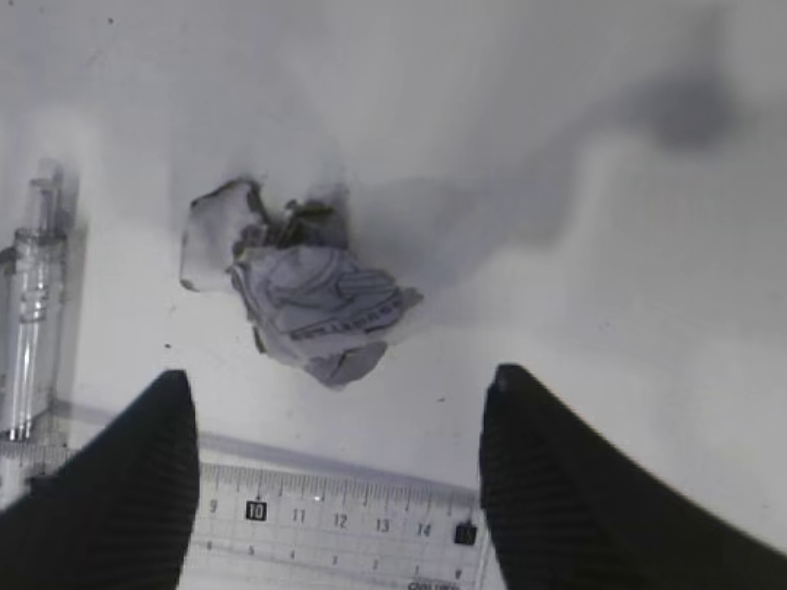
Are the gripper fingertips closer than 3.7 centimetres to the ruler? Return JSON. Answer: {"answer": false}
